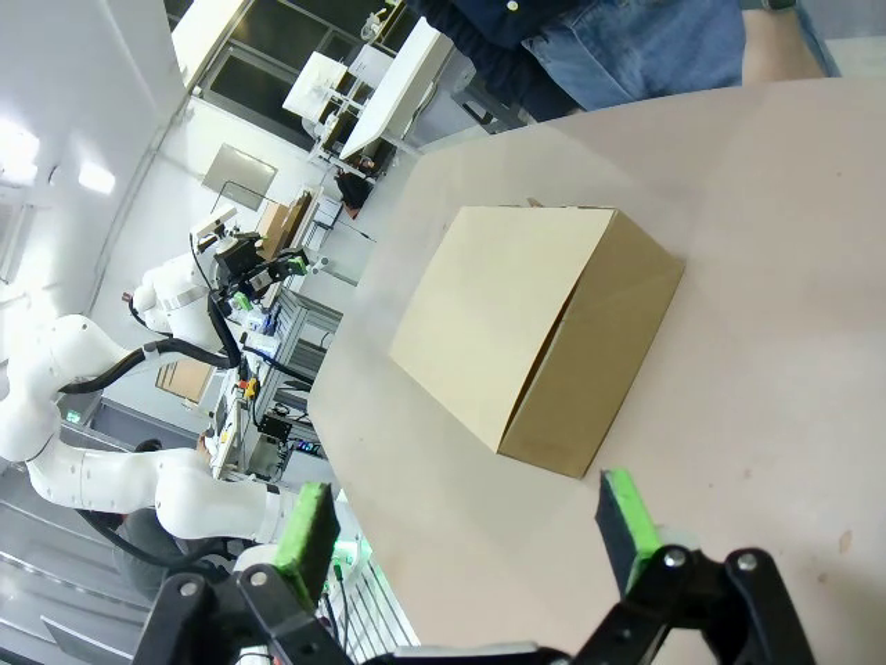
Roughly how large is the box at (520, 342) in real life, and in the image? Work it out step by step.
Real size ≈ 18.1 cm
Edges: (475, 434), (587, 208)
Size in pixels = √((587 − 475)² + (434 − 208)²) = 252 px
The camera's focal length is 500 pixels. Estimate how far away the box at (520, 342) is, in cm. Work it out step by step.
Distance = focal length × real size / size in pixels = 500 × 18.1 / 252 = 35.9 cm
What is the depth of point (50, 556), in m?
2.829
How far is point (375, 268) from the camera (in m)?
0.980
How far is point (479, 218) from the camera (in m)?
0.474
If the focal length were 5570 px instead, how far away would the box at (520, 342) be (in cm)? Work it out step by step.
Distance = focal length × real size / size in pixels = 5570 × 18.1 / 252 = 400.1 cm
